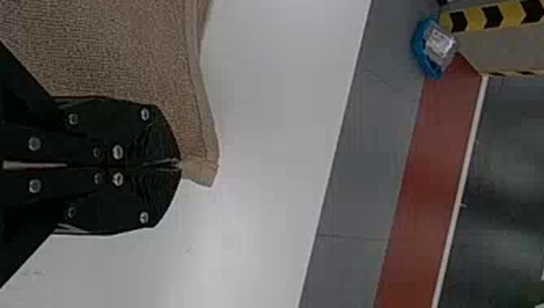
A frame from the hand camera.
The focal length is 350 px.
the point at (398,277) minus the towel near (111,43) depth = 6 ft.
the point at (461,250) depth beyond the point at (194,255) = 8 ft.
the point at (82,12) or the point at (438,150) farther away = The point at (438,150).
